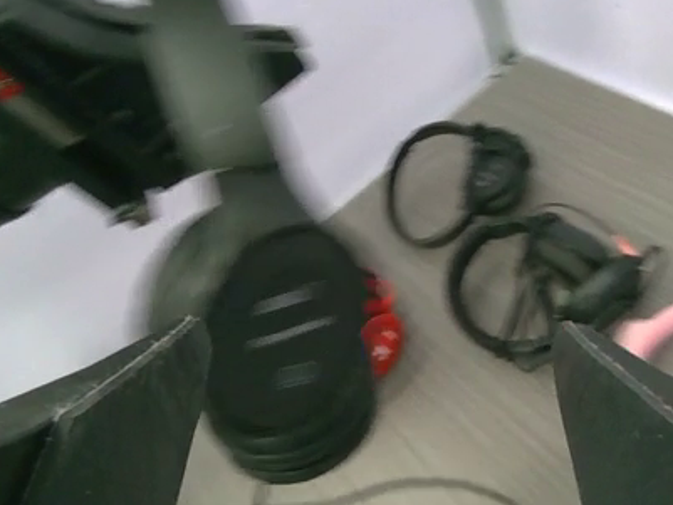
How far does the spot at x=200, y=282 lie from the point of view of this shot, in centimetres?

18.1 cm.

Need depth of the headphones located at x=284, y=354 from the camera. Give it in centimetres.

19.0 cm.

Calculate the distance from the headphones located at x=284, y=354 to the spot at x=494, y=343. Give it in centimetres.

46.4 cm.

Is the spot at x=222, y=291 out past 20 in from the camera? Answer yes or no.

No.

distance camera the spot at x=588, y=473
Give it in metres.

0.120 m.

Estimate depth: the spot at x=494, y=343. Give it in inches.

24.4 in.

